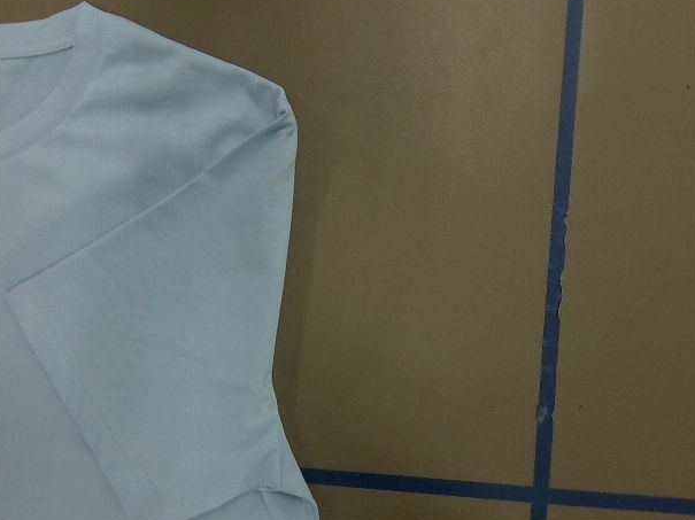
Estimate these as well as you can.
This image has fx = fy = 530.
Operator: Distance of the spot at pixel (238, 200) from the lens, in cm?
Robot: The camera is 33.8 centimeters from the spot at pixel (238, 200).
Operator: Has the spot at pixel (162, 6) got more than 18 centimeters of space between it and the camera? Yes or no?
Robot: Yes
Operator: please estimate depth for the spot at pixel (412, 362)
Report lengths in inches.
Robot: Approximately 13.1 inches.
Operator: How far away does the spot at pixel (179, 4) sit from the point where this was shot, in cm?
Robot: 34.4 centimeters from the camera.
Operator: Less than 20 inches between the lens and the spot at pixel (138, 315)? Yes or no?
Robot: Yes
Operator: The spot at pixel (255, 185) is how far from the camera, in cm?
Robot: Around 33.7 centimeters.
